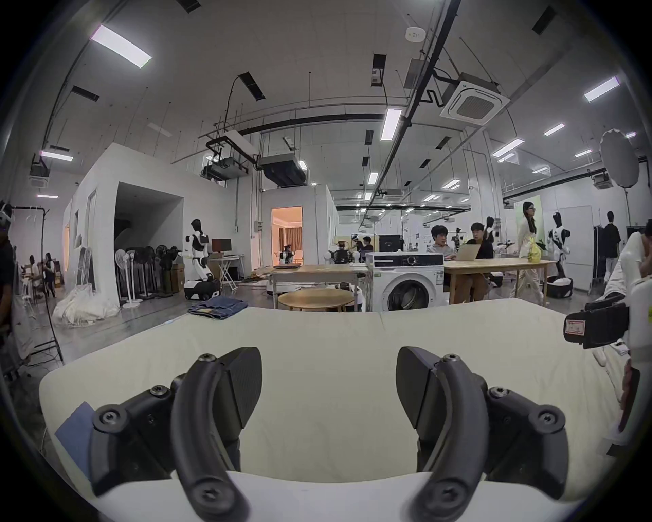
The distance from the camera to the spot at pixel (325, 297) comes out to 1.84 metres.
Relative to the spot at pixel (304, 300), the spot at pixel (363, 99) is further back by 1.87 metres.
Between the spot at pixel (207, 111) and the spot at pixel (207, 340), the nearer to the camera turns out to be the spot at pixel (207, 340).
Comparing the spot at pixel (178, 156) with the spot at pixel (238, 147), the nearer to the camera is the spot at pixel (238, 147).
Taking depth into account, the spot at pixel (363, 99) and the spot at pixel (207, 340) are 5.41 metres apart.
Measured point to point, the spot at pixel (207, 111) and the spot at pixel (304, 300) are 6.36 metres apart.
